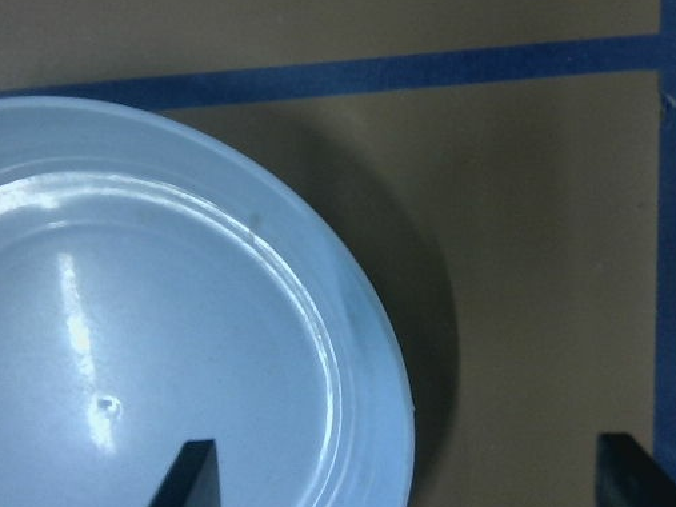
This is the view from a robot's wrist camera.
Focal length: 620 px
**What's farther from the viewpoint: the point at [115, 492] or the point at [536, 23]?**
The point at [115, 492].

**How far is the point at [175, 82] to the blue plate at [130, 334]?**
8.1 centimetres.

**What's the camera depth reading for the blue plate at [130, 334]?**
20.3 centimetres.

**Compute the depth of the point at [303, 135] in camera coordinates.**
18.7 centimetres.

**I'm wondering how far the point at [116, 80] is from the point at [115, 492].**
13.7 centimetres.

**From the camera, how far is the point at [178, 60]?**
18.5 centimetres.

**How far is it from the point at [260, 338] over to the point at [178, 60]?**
8.9 centimetres.

